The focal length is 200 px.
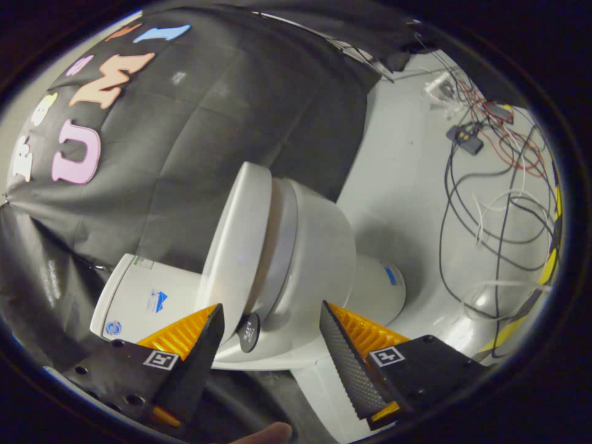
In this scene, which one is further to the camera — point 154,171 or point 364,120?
point 364,120

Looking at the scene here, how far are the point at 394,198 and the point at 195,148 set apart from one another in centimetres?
64.8

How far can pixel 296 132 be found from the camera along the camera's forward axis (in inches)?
25.93

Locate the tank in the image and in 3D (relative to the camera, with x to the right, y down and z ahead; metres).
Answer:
(140,302), at (-0.381, 0.228, 0.353)

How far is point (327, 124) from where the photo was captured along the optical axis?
26.79 inches

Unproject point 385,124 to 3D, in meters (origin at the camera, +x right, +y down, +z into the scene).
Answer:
(0.376, -0.460, 0.683)

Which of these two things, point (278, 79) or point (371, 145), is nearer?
point (278, 79)

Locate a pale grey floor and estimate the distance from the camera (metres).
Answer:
(399, 185), 0.536 metres

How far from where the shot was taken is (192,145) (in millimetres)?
564

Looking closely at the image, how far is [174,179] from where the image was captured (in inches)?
23.32

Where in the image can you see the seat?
(279, 246)

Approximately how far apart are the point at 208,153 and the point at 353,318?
66.9cm

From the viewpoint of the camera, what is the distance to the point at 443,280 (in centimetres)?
30.7

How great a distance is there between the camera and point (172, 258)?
0.702 m

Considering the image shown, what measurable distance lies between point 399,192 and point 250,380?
84.7cm

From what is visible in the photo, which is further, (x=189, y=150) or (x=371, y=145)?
(x=371, y=145)

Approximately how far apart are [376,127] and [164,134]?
81.9 centimetres

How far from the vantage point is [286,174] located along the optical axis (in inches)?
28.09

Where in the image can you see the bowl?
[322, 259]

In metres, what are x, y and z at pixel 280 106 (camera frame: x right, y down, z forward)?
(-0.041, -0.467, 0.600)

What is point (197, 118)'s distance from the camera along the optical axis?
0.527 metres
